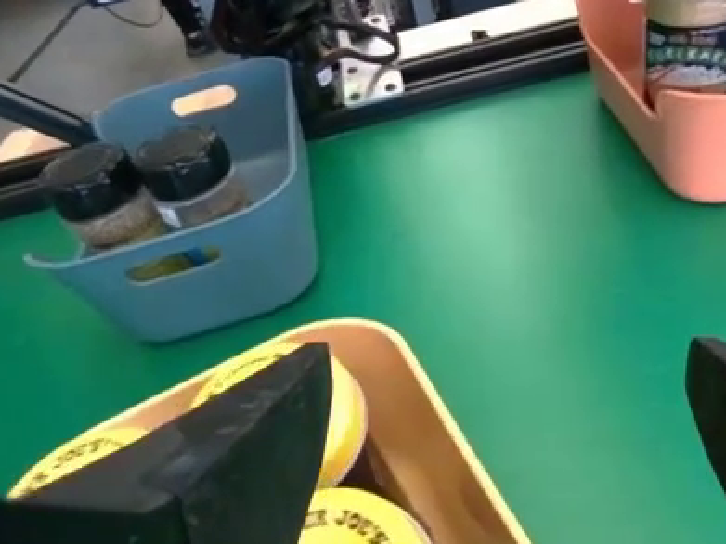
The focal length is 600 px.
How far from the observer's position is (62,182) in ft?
1.060

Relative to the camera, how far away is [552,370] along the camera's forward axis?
28.5cm

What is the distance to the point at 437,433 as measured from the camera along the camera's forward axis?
207 mm

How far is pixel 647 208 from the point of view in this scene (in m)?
0.345

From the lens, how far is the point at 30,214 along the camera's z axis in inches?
22.54

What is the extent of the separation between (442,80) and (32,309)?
35.9 centimetres

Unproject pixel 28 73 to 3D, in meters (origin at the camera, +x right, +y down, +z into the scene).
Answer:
(-1.650, -0.996, 3.258)

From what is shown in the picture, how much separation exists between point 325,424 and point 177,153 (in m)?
0.249

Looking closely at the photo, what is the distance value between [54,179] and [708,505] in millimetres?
337

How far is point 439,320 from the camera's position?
1.088 feet

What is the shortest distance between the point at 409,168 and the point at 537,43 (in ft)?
0.612

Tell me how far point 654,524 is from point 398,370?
0.116 metres

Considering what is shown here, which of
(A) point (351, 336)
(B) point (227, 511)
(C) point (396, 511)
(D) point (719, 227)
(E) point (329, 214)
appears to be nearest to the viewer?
(B) point (227, 511)

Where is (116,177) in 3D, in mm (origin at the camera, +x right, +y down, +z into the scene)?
(-122, -48, 324)

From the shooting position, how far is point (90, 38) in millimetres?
3516

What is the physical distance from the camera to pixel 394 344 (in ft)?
0.723

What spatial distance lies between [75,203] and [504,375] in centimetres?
23.1

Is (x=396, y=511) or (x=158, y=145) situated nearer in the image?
(x=396, y=511)

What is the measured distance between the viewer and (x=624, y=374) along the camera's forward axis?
0.885 ft

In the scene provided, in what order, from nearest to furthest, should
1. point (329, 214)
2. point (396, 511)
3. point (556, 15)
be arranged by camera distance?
point (396, 511) → point (329, 214) → point (556, 15)

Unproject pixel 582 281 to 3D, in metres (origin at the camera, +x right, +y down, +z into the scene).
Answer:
(0.121, 0.005, 0.321)

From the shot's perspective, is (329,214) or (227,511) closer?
(227,511)

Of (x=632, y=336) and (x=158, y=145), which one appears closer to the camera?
(x=632, y=336)
